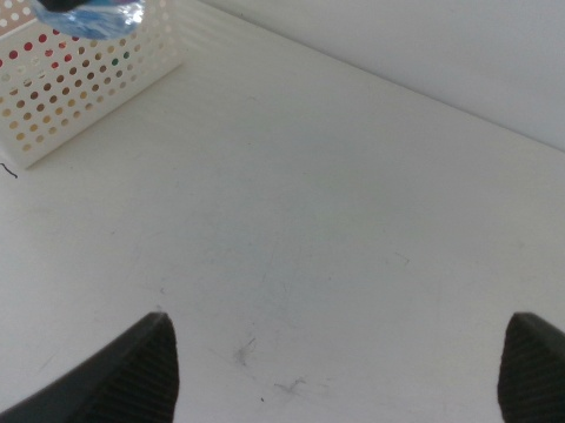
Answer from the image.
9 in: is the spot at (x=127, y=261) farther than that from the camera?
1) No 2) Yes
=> 2) Yes
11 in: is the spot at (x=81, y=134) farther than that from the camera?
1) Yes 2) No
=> 1) Yes
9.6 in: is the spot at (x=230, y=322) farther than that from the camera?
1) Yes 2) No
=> 1) Yes
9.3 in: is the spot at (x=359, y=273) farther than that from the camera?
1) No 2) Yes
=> 2) Yes
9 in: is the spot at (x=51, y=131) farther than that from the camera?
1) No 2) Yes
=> 2) Yes
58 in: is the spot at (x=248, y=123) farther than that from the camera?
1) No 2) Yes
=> 1) No
